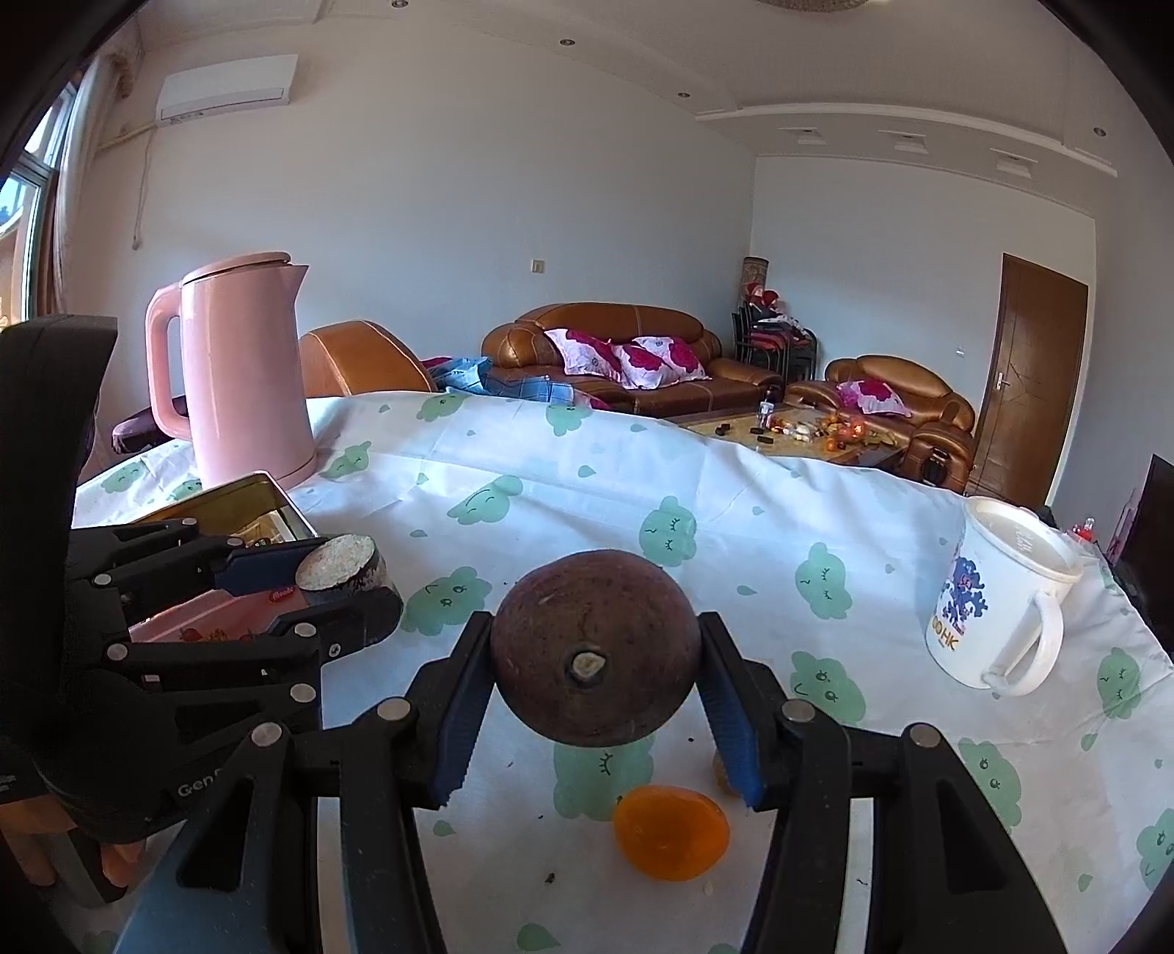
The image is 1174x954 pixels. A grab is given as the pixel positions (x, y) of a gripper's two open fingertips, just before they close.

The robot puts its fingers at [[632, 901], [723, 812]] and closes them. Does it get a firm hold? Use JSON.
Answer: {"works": true}

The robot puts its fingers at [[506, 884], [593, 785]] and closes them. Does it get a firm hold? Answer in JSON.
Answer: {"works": false, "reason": "misses"}

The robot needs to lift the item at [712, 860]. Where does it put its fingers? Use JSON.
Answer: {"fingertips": [[607, 900], [714, 790]]}

